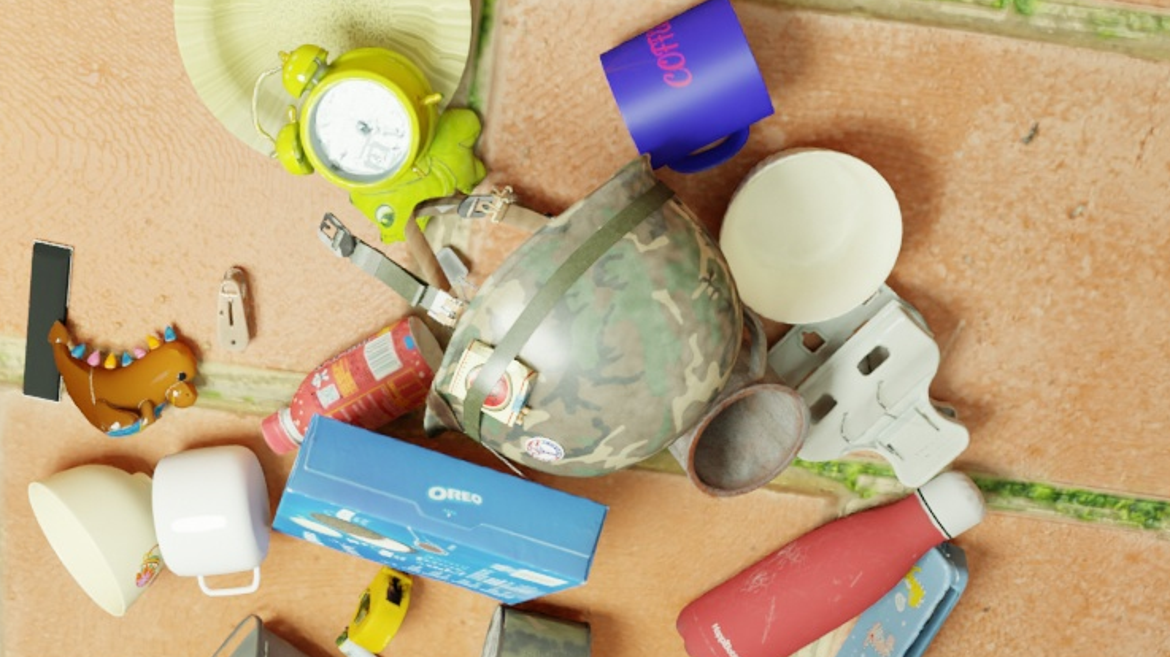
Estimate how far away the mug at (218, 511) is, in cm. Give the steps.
Endpoints: (211, 447), (211, 596)
Real span: about 11.1 cm
Apparent span = 596 - 447 = 149 px
Focal length: about 1460 px
Depth = focal length * real span / apparent span = 1460 * 11.1 / 149 = 108.8 cm
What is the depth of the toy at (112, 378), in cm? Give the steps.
Endpoints: (57, 370), (197, 370)
Real span: about 10.1 cm
Apparent span = 197 - 57 = 140 px
Depth = focal length * real span / apparent span = 1460 * 10.1 / 140 = 105.3 cm
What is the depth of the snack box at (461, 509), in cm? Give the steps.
Endpoints: (290, 471), (592, 564)
Real span: about 21.8 cm
Apparent span = sqrt((592 - 290)^2 + (564 - 471)^2) = 316 px
Depth = focal length * real span / apparent span = 1460 * 21.8 / 316 = 100.7 cm
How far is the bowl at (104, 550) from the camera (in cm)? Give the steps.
Endpoints: (111, 466), (111, 615)
Real span: about 11.2 cm
Apparent span = 615 - 466 = 149 px
Depth = focal length * real span / apparent span = 1460 * 11.2 / 149 = 109.7 cm
